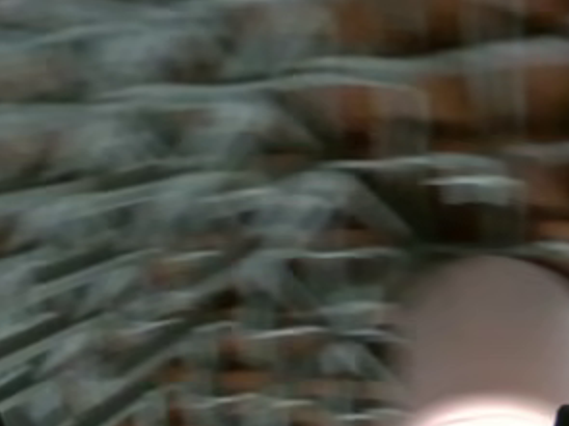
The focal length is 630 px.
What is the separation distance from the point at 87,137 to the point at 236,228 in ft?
0.33

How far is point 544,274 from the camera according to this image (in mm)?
237

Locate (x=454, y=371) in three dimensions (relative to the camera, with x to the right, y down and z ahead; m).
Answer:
(0.052, 0.049, 0.191)

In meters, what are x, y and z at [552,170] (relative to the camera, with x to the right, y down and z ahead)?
(0.104, -0.016, 0.242)

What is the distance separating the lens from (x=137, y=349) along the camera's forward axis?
1.139 feet

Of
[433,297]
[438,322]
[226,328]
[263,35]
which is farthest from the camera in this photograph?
[226,328]

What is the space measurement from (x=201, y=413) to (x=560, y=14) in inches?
10.08

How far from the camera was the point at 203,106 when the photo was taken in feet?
0.99

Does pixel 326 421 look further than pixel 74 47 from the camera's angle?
No

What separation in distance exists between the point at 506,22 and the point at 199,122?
144 millimetres

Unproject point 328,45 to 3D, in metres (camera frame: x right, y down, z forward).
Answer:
(0.019, -0.072, 0.271)

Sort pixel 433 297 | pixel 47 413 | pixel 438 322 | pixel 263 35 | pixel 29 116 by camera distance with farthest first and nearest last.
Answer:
pixel 47 413 > pixel 29 116 > pixel 263 35 > pixel 433 297 > pixel 438 322

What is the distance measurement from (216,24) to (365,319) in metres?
0.15

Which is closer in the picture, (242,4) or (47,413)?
(242,4)

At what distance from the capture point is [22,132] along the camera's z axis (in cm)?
35.4

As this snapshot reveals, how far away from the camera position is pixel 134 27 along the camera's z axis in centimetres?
31.2

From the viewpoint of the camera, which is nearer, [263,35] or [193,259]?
[263,35]

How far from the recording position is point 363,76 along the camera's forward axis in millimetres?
267

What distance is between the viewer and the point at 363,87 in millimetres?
268

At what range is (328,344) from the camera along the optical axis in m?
0.30

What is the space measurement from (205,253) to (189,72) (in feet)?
0.29

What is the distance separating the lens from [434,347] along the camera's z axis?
0.21 metres

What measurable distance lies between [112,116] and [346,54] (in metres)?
0.13
